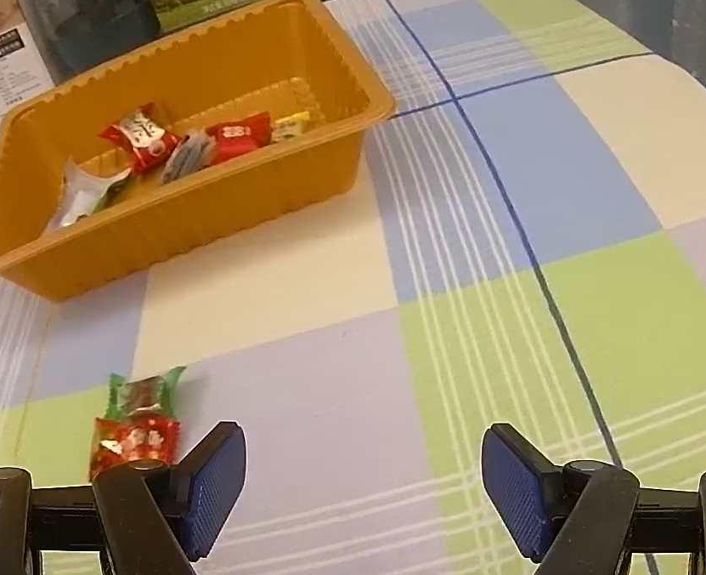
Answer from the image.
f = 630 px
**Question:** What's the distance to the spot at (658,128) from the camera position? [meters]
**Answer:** 0.363 meters

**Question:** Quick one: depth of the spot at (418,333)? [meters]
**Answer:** 0.301 meters

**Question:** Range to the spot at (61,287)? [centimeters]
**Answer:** 36.8 centimeters

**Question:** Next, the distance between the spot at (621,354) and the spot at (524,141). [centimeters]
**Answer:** 17.0 centimeters

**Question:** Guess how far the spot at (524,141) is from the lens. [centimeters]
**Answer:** 38.3 centimeters

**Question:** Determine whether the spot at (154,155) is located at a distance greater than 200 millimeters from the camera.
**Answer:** Yes

